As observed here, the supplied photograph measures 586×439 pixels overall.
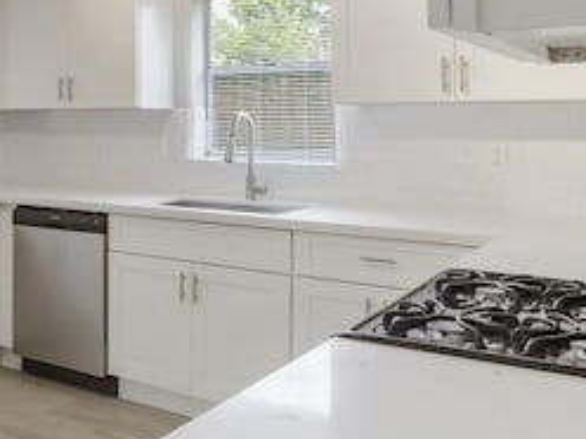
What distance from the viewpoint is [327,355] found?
1.29 meters

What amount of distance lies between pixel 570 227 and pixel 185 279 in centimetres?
152

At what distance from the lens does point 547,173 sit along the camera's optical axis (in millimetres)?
3431

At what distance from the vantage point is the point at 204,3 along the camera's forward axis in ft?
13.5

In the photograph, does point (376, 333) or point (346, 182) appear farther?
point (346, 182)

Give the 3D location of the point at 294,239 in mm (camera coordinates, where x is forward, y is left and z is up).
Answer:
(3224, 12, -75)

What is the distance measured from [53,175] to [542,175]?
2.64 metres

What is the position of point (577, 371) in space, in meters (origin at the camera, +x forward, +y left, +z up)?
(1.25, -0.39, -0.21)

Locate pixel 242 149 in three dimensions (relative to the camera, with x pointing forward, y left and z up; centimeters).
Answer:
(404, 27, 36)

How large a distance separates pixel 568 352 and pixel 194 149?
3010 mm

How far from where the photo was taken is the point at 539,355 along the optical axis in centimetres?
133

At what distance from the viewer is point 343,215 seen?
3.32 metres

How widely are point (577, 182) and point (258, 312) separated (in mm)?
1350

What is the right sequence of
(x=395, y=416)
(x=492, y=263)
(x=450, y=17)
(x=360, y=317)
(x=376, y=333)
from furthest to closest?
(x=360, y=317), (x=492, y=263), (x=376, y=333), (x=395, y=416), (x=450, y=17)

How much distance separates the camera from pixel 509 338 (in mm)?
1390

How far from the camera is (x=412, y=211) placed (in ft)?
11.6

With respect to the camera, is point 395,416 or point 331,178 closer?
point 395,416

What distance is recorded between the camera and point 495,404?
111 cm

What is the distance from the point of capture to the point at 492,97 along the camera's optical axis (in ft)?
10.6

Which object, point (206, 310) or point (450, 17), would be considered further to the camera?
point (206, 310)

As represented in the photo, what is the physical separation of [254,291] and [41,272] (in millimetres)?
1170

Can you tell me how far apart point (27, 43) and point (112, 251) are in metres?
1.42

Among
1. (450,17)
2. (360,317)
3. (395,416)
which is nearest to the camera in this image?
(450,17)
